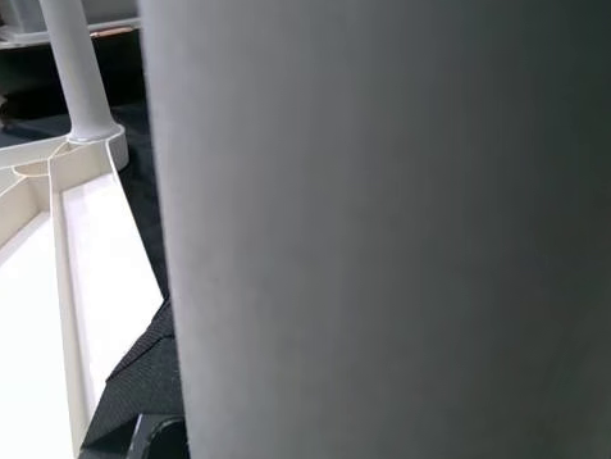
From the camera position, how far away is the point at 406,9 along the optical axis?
3.8 cm

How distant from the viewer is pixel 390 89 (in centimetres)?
4.0

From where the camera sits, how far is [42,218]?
358 mm

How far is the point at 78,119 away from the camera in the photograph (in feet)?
1.377

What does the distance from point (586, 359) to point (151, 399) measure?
49 millimetres

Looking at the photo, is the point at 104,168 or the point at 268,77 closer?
the point at 268,77

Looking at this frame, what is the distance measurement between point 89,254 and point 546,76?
295 millimetres

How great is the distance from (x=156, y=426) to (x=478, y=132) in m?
0.050

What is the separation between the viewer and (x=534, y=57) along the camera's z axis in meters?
0.039

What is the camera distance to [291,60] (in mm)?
41

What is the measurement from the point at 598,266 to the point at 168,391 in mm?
50

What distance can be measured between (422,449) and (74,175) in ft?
1.287

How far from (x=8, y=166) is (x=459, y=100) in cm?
45.3

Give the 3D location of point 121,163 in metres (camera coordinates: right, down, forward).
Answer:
(-0.156, -0.056, 0.426)

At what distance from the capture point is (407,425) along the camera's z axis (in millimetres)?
53

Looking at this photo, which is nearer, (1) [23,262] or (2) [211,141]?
(2) [211,141]

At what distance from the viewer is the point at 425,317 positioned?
4.8cm

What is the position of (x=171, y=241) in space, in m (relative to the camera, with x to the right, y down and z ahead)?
(-0.015, 0.001, 0.055)

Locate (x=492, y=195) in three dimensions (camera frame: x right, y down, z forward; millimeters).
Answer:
(15, -3, 43)

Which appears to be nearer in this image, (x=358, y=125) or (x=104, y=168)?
(x=358, y=125)

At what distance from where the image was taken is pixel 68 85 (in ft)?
1.340
